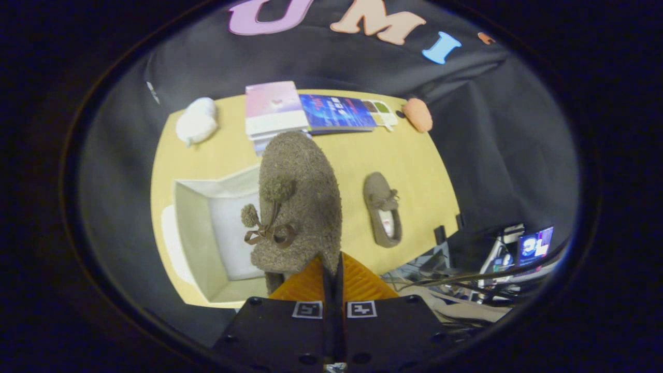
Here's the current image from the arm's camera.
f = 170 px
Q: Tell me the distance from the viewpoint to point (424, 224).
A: 21.1 in
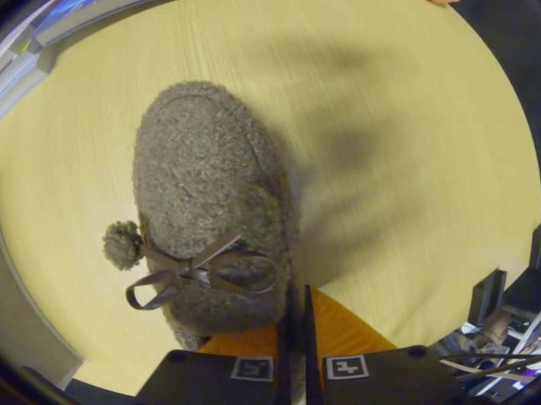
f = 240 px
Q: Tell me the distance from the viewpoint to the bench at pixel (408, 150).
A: 6.9 in
